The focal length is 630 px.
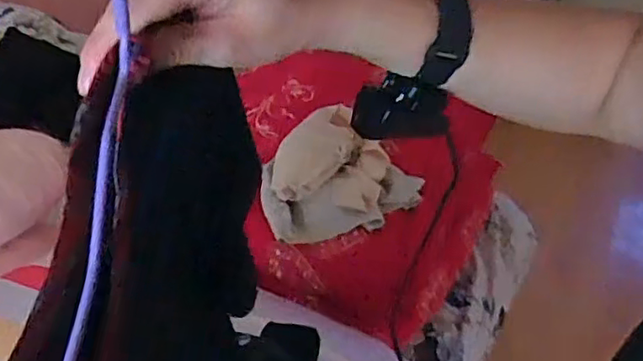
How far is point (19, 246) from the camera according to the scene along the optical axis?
3.576 ft

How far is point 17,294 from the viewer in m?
0.90

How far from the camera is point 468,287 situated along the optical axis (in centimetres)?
139.5

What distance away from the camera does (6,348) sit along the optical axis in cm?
84.5

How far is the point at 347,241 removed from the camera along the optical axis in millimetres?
1038

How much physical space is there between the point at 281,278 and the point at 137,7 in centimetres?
78.5

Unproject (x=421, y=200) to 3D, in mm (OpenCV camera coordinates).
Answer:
(169, 34, 1063)

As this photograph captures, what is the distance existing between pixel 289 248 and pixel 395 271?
19.5 centimetres

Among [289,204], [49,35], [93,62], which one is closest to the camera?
[93,62]

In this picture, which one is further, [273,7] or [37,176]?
[37,176]

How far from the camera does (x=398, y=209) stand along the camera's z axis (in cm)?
105.7

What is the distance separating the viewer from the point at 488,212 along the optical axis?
1.46 meters

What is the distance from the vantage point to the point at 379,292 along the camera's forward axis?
1.08m

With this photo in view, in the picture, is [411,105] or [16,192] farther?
[16,192]

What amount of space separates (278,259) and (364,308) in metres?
0.18

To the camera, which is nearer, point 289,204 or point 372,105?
point 372,105

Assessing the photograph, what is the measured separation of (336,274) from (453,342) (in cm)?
35.7

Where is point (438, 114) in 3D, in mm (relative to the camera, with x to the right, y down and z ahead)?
(82, -46, 438)

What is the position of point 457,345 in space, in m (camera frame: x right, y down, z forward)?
(0.273, 0.332, 1.257)

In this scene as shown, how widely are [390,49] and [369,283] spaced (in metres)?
0.73

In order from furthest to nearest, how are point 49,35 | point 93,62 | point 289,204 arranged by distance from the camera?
point 49,35, point 289,204, point 93,62

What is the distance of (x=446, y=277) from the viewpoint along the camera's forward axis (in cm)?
124.2

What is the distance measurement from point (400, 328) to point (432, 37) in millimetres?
835
